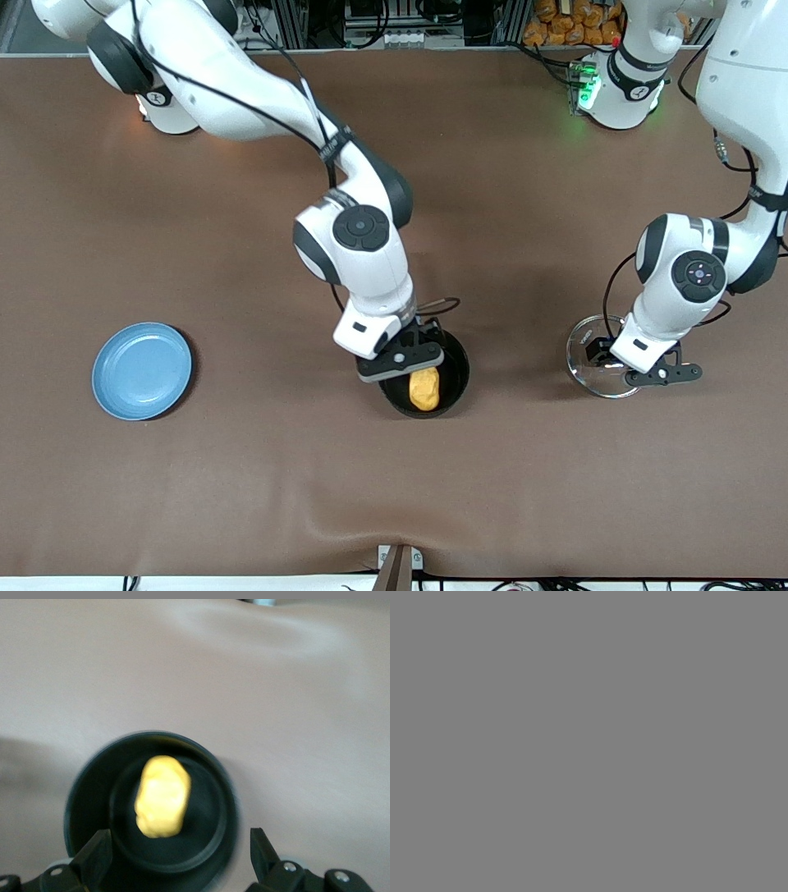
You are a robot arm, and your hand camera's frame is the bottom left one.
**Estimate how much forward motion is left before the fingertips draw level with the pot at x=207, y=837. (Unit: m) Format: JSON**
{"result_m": 0.115}

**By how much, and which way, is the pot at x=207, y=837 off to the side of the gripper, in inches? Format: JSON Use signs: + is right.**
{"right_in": 1.0}

